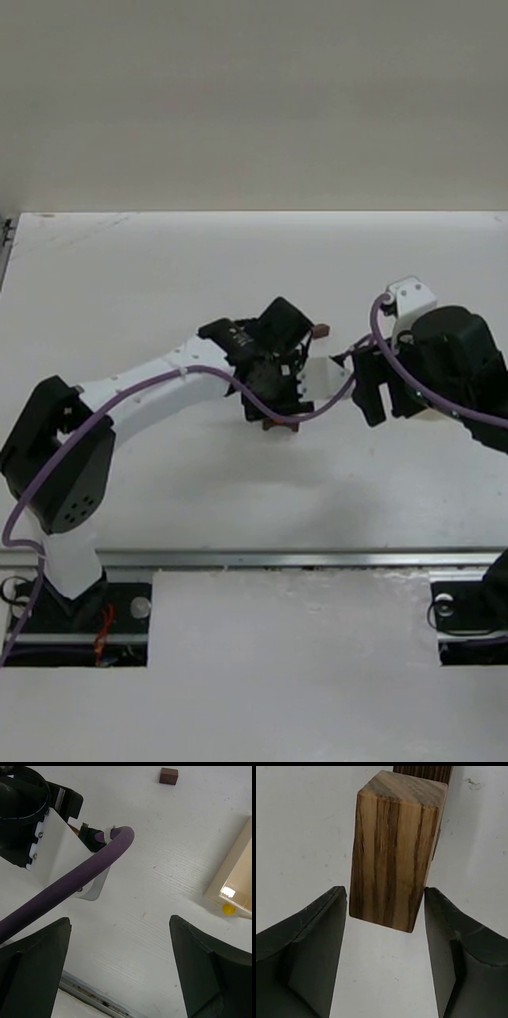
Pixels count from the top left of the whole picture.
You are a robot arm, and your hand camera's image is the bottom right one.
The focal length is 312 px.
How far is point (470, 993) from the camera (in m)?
0.062
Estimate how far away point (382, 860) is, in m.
0.120
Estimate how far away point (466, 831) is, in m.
0.199
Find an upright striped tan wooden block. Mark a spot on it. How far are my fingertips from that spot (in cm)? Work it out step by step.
Where the fingertips would meet: at (383, 892), depth ≈ 14.9 cm
Upright striped tan wooden block: at (394, 850), depth ≈ 11.7 cm
Ahead = object depth - fingertip depth = 11.7 - 14.9 = -3.2 cm
Right of the fingertips ≈ 0.5 cm
Down from the fingertips ≈ -1.9 cm
Straight-line distance = √(ahead² + right² + down²) = √((-3.2)² + 0.5² + (-1.9)²) = 3.8 cm
